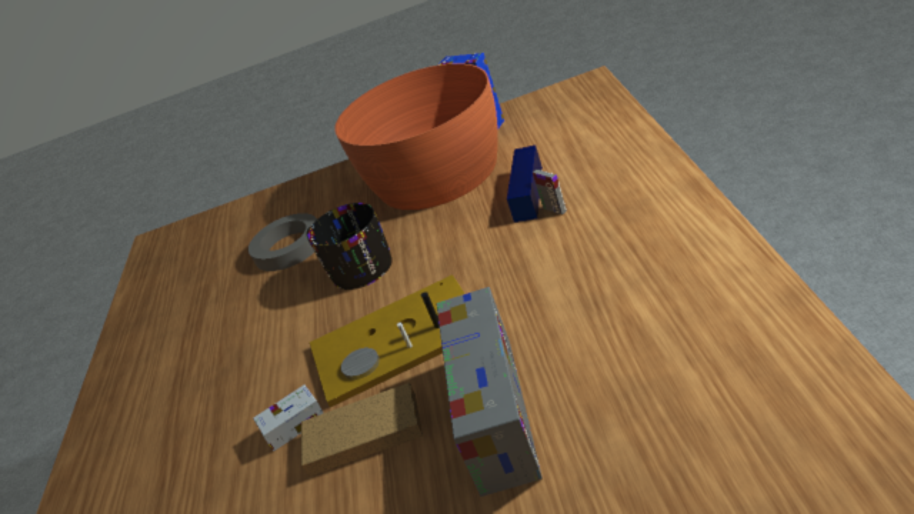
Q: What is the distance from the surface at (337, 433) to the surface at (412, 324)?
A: About 7 inches
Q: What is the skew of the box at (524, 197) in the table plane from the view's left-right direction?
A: About 82°
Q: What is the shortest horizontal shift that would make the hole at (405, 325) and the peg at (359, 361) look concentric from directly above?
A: About 3 inches
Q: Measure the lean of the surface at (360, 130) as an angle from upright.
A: About 7°
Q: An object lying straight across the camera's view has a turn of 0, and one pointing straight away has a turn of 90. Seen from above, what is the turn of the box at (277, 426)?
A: About 32°
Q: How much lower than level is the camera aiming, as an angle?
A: About 33°
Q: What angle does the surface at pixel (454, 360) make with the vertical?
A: About 90°
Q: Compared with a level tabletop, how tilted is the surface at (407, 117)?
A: About 79°
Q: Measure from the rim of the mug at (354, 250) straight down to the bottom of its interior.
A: About 3 inches
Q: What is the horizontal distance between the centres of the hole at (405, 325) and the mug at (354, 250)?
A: About 7 inches
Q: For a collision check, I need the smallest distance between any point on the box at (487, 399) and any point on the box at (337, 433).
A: About 2 inches
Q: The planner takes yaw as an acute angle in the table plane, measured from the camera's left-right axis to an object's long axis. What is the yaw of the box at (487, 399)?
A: About 84°
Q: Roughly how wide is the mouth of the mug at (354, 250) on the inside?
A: About 4 inches
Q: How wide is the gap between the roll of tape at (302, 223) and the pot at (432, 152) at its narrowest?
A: About 4 inches
